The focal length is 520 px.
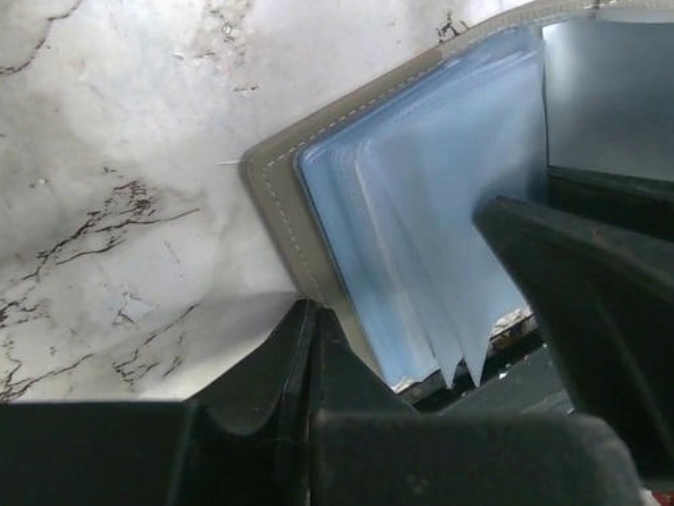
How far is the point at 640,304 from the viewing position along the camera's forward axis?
0.11 meters

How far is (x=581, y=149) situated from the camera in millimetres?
150

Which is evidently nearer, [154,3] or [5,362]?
[154,3]

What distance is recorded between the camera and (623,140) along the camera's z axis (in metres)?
0.15

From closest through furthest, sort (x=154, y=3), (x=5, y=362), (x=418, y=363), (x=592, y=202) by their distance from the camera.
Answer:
(x=154, y=3) < (x=5, y=362) < (x=592, y=202) < (x=418, y=363)

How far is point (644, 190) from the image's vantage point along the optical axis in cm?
12.8

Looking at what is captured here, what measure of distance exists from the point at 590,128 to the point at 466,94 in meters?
0.04

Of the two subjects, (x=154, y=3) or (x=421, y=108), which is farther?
(x=421, y=108)

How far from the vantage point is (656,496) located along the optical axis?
124 mm

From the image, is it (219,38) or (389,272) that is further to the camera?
(389,272)

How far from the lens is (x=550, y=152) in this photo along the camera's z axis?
15.0 cm

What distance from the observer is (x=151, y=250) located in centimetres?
12.2

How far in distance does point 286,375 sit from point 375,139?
0.216 feet

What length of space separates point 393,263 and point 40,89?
3.81 inches

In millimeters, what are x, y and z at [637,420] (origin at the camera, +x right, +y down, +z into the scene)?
(74, 41, 127)

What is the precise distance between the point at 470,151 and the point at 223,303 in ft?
0.26

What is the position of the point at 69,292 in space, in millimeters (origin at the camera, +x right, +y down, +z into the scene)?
(-62, 9, 117)

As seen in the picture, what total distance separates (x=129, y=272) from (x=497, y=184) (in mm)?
102

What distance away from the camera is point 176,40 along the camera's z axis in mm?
103

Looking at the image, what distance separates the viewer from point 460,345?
0.582 ft

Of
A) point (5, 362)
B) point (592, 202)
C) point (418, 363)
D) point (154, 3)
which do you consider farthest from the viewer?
point (418, 363)

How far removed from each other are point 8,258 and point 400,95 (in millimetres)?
97

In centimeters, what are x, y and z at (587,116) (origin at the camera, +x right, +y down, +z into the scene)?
(7.1, -3.9, 14.6)
